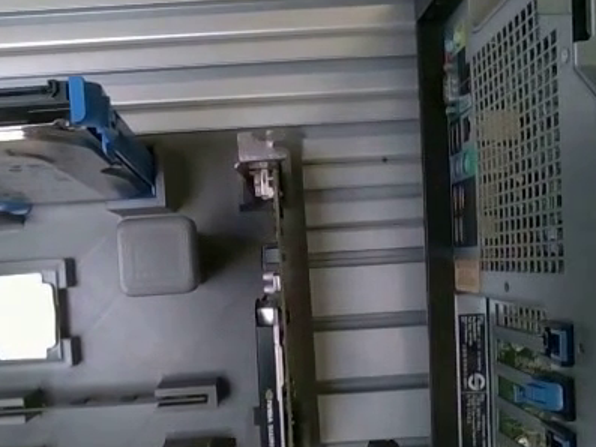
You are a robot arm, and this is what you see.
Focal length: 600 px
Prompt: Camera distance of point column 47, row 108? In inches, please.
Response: about 8in

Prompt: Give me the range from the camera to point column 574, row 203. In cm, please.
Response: about 22cm

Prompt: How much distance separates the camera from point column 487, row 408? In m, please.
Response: about 0.35m

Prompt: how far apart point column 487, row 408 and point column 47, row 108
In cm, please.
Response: about 29cm

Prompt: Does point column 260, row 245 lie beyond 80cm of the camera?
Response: no

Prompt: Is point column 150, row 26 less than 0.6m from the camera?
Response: yes

